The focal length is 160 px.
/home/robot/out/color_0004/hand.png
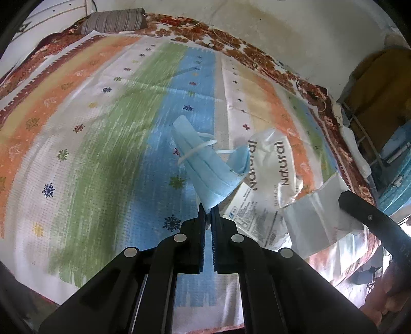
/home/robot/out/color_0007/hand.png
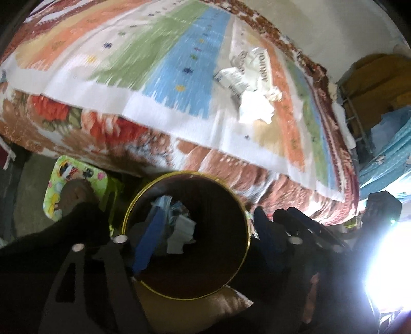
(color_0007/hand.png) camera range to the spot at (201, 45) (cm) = 32.9
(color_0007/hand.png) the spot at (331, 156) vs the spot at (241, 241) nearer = spot at (241, 241)
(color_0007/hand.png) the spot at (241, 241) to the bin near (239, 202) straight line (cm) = 8.5
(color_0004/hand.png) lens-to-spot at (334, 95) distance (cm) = 90.3
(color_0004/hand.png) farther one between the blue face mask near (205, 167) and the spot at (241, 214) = spot at (241, 214)
